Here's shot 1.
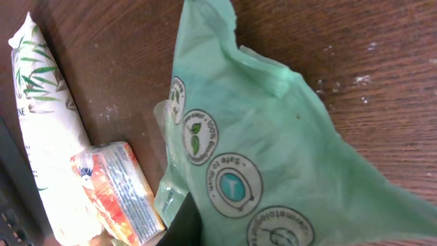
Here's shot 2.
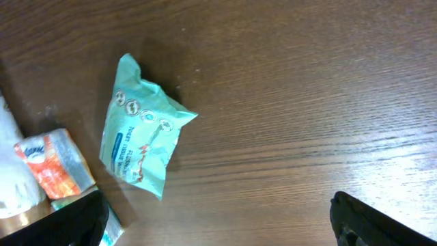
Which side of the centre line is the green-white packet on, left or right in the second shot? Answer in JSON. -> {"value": "left"}
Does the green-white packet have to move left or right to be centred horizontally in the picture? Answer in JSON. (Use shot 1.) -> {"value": "left"}
